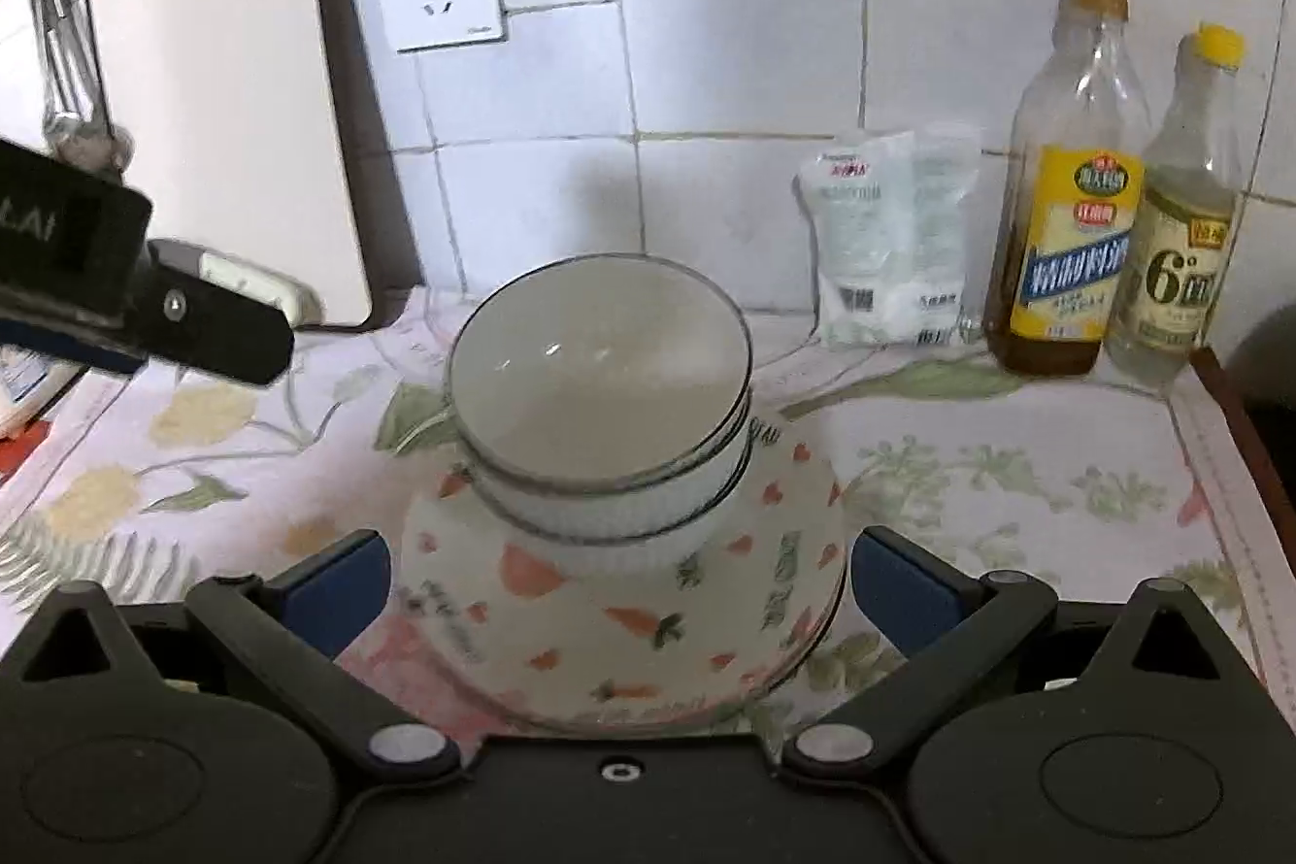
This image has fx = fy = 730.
The range from the camera to the vinegar bottle at pixel 1080,126 is 342 mm.
The span of the white bowl at pixel 594,376 from edge to edge is 121 mm.
The vinegar bottle at pixel 1080,126 lies at a distance from the yellow label at pixel 1085,191 of about 39 mm.
Of the white bowl at pixel 594,376 and the yellow label at pixel 1085,191, the more remote from the camera is the yellow label.
